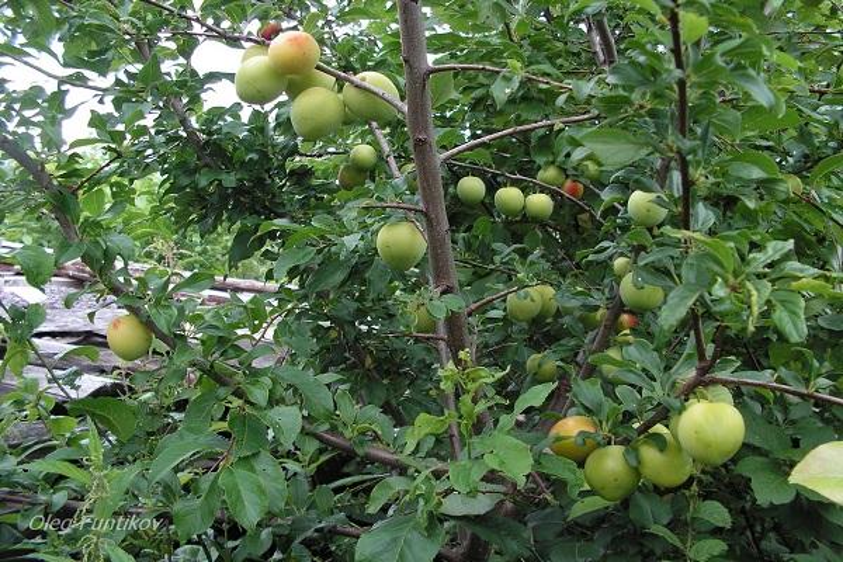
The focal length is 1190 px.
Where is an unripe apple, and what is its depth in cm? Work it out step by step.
Location: (370, 100)
Endpoints: (346, 83), (395, 111)
Size in the image = √((395 − 346)² + (111 − 83)²) = 56 px
Real size ≈ 4.2 cm
Depth = focal length × real size ÷ size in the image = 1190 × 4.2 ÷ 56 = 89.2 cm
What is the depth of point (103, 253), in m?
0.87
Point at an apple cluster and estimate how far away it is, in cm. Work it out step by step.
Location: (652, 448)
Endpoints: (554, 453), (745, 432)
Size in the image = √((745 − 554)² + (453 − 432)²) = 192 px
Real size ≈ 12.9 cm
Depth = focal length × real size ÷ size in the image = 1190 × 12.9 ÷ 192 = 80.0 cm
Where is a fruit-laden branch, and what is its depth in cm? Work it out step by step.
Location: (531, 181)
Endpoints: (451, 160), (603, 221)
Size in the image = √((603 − 451)² + (221 − 160)²) = 164 px
Real size ≈ 15.1 cm
Depth = focal length × real size ÷ size in the image = 1190 × 15.1 ÷ 164 = 109.6 cm
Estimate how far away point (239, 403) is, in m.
0.85
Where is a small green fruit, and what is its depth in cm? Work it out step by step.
Location: (316, 114)
Endpoints: (292, 125), (342, 101)
Size in the image = √((342 − 292)² + (125 − 101)²) = 55 px
Real size ≈ 4.0 cm
Depth = focal length × real size ÷ size in the image = 1190 × 4.0 ÷ 55 = 86.5 cm
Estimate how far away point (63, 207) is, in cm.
86.9
